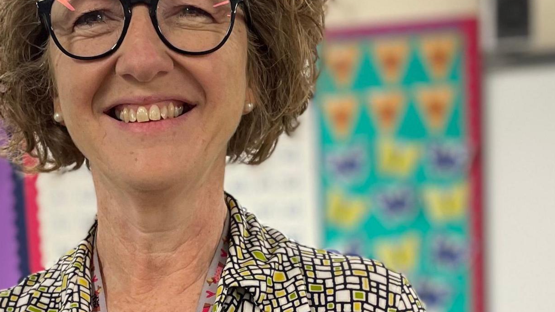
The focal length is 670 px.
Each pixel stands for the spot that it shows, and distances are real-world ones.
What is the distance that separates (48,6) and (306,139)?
1.65 m

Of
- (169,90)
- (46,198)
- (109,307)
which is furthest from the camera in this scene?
(46,198)

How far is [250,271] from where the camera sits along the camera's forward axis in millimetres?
751

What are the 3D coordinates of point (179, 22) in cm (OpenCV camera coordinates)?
(-10, -14, 68)

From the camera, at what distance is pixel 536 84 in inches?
85.9

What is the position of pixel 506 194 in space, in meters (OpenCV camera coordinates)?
(0.73, 0.12, 2.24)

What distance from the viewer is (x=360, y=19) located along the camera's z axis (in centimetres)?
223

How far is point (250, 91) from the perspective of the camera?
31.3 inches

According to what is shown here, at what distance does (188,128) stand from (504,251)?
181 centimetres

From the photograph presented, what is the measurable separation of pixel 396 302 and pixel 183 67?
0.35 metres

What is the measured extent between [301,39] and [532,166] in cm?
161

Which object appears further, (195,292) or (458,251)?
(458,251)

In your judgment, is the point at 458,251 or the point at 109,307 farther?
the point at 458,251

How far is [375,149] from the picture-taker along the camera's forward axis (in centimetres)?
229

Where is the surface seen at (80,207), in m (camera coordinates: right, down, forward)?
(-0.62, 0.16, 2.08)

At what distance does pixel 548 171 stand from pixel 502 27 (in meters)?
0.48

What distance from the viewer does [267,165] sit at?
2.31 m

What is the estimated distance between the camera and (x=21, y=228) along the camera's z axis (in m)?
1.12

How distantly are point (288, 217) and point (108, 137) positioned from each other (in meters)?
1.68

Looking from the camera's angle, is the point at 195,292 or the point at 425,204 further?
the point at 425,204

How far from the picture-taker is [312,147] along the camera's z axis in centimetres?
230

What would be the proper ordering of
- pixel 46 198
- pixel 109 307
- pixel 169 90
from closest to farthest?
pixel 169 90, pixel 109 307, pixel 46 198

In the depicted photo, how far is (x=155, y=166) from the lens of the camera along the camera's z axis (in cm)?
67
